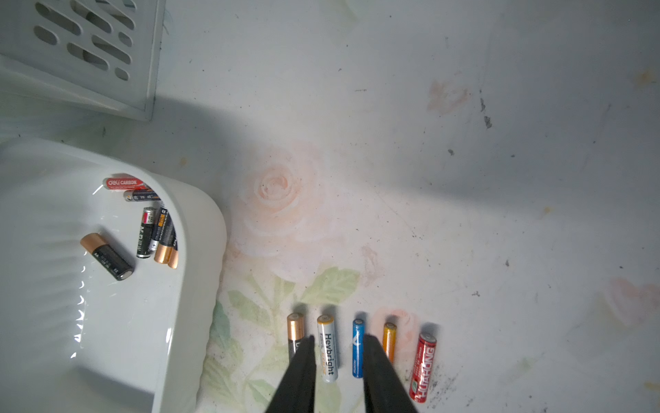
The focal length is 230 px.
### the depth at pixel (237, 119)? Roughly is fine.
Depth: 20 centimetres.

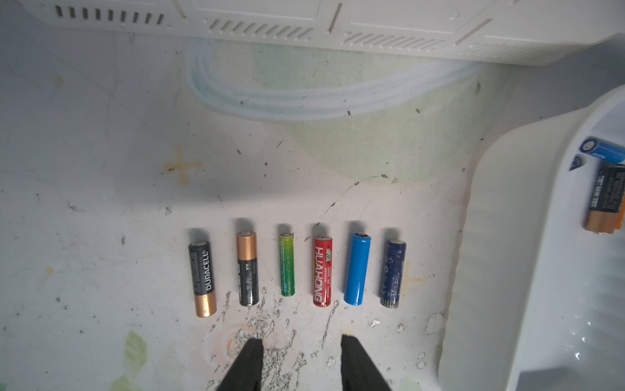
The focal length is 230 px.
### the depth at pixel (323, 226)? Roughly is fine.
Depth: 17 centimetres.

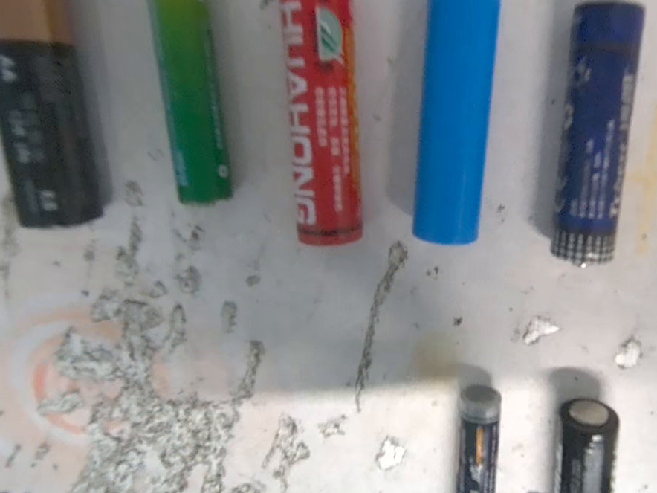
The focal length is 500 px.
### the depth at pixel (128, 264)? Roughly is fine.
Depth: 13 centimetres.

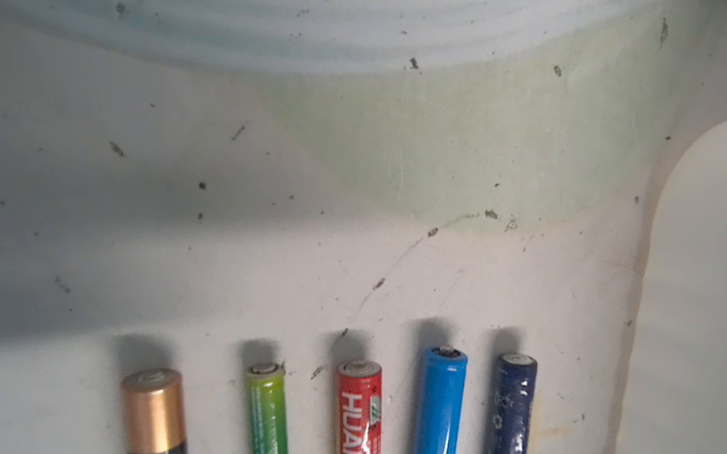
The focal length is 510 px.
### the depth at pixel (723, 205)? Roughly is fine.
Depth: 15 centimetres.

